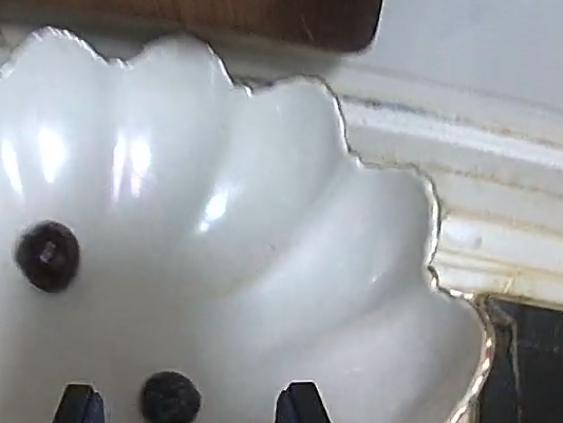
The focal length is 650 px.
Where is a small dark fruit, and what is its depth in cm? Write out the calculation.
Pixel: (48, 255)
Edge pixels: (26, 232), (73, 279)
Span in the image = √((73 − 26)² + (279 − 232)²) = 66 px
Actual span ≈ 2.8 cm
Depth = focal length × actual span / span in the image = 650 × 2.8 / 66 = 27.6 cm
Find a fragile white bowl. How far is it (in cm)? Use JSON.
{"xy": [246, 259], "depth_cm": 27.6}
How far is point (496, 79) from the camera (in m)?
0.259
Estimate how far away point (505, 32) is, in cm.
23.9
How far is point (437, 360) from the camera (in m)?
0.198
